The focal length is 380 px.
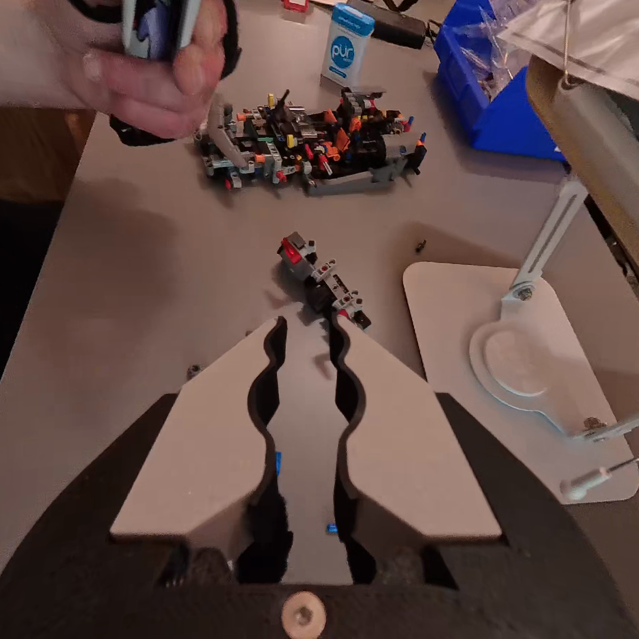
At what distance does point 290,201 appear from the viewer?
393 millimetres

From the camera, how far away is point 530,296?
14.01 inches

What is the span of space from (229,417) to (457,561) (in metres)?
0.053

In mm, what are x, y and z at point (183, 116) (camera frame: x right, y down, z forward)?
(-88, -127, 253)

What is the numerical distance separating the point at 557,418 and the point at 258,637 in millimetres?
335

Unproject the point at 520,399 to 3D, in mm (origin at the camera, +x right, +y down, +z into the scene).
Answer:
(164, 67, 310)

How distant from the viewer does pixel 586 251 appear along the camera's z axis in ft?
1.501

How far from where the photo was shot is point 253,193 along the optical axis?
38.7 cm

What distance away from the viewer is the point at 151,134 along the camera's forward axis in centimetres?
26.0

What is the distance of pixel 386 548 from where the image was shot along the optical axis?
2.62 inches

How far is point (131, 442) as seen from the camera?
76mm

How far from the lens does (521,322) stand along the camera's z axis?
1.186 ft

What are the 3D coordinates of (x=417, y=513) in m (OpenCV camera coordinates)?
(0.017, 0.034, 0.064)

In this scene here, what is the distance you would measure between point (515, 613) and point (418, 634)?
16mm

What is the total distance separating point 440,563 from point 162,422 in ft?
0.203

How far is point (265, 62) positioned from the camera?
1.739 ft

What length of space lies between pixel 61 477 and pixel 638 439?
0.442 metres

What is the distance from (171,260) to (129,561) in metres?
0.294
